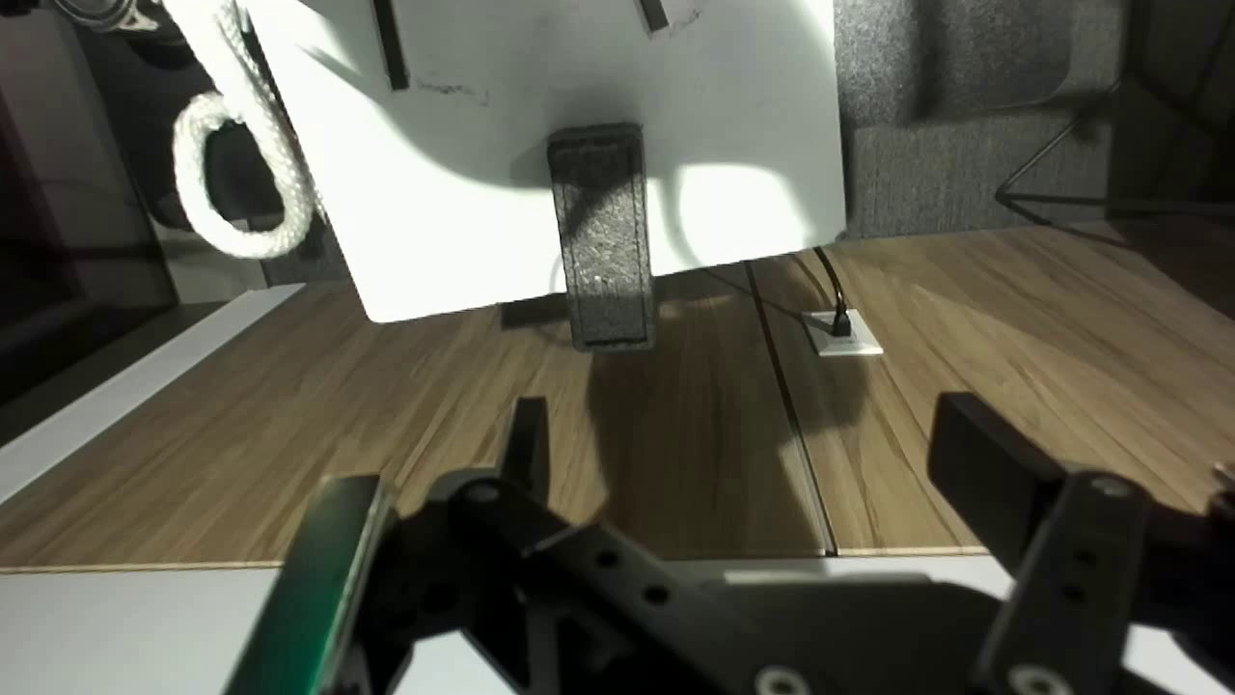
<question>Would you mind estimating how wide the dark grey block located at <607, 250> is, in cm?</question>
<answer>5 cm.</answer>
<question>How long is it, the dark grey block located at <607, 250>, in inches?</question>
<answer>5 in.</answer>
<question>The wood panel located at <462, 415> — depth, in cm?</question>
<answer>90 cm.</answer>
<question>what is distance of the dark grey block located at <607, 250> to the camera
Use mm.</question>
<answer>386 mm.</answer>
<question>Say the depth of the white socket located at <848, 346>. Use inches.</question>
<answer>38 in.</answer>
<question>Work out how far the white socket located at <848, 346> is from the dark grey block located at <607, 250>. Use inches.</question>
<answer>26 in.</answer>
